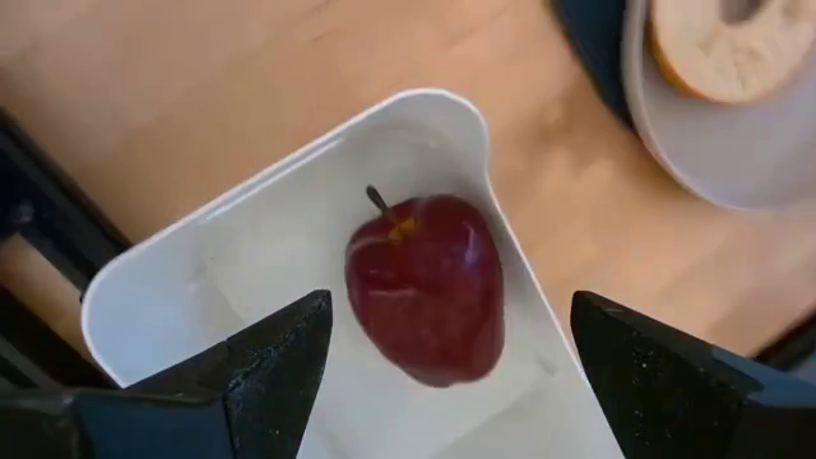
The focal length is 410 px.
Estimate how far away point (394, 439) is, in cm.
22.7
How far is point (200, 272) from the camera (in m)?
0.188
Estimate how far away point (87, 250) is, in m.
0.170
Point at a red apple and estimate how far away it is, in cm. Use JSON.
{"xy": [425, 287], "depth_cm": 15.2}
